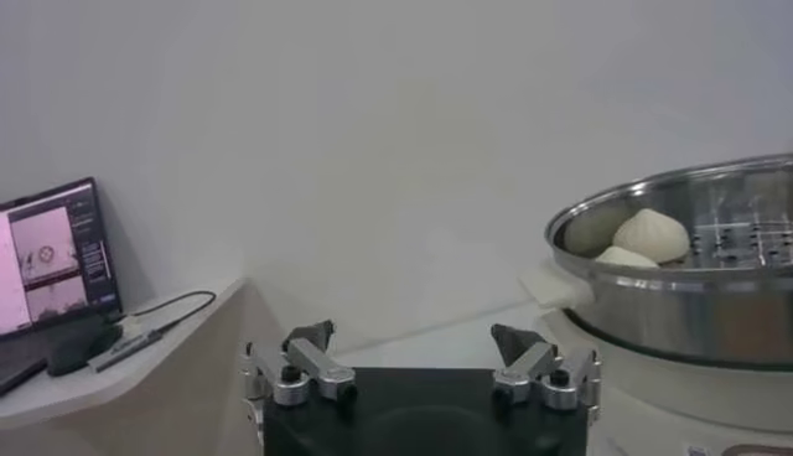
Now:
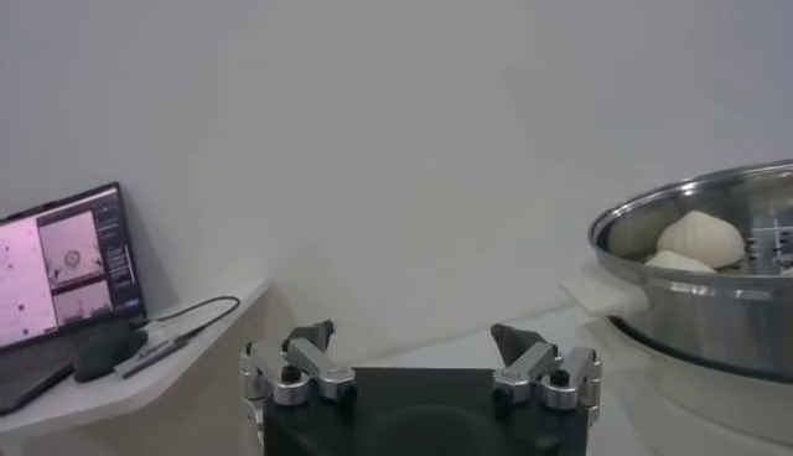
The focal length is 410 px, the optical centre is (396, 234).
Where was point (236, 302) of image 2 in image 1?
[211, 297]
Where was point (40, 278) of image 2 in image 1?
[12, 273]
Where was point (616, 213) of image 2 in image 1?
[573, 212]
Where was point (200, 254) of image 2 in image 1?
[176, 250]
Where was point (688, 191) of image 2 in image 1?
[638, 191]
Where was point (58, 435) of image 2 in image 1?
[32, 432]
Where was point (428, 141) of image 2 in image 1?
[402, 140]
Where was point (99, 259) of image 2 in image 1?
[74, 255]
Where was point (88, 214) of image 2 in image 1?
[62, 210]
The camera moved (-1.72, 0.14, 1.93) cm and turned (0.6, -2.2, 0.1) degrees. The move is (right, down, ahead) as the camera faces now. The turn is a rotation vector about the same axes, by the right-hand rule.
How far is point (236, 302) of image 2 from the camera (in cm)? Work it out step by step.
Match in image 1: (211, 297)
Lens distortion: small
Without the rotation = (211, 297) rotated by (-0.6, 2.2, -0.1) degrees = (229, 301)
Disparity in x = 229 - 236 = -7 px, too small to triangulate
Depth by eye ≈ 62.6 cm
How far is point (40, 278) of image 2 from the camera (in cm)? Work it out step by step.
Match in image 1: (12, 273)
Lens distortion: small
Without the rotation = (12, 273) rotated by (-0.6, 2.2, -0.1) degrees = (40, 277)
Disparity in y = 277 - 278 = -1 px, too small to triangulate
Depth by eye ≈ 75.3 cm
